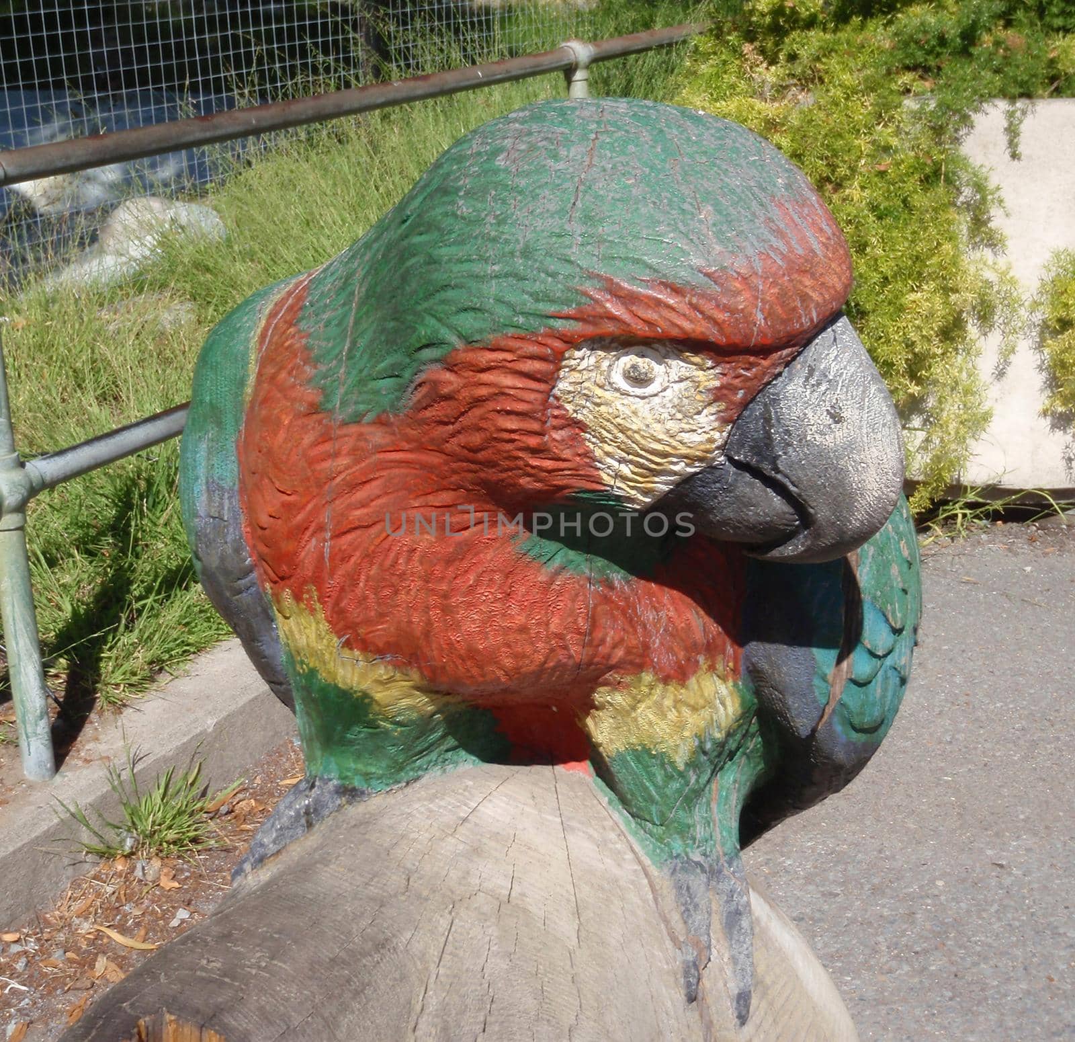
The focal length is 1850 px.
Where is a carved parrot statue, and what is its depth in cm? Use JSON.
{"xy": [574, 493], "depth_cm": 163.8}
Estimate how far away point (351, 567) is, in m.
1.761
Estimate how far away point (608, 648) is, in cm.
181.2
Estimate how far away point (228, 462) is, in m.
1.859
